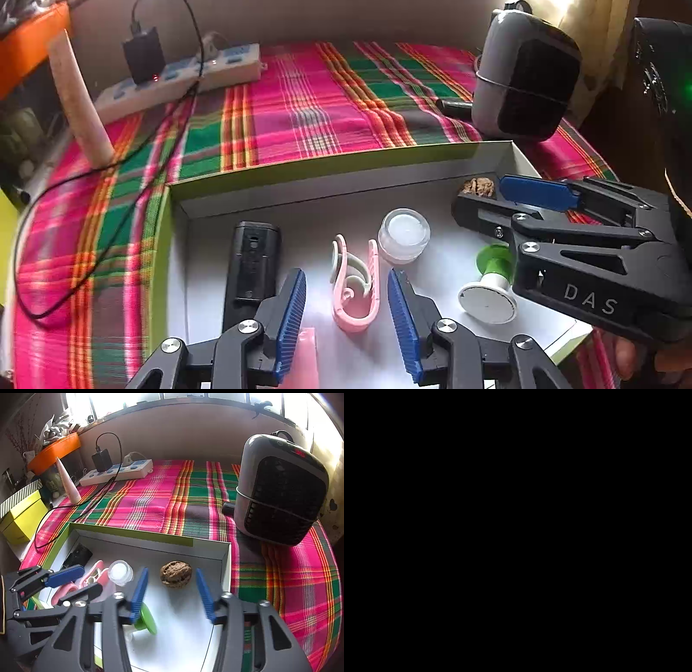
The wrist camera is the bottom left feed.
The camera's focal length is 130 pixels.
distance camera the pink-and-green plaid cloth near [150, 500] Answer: 23.3 cm
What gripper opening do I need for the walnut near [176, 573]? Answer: 3.1 cm
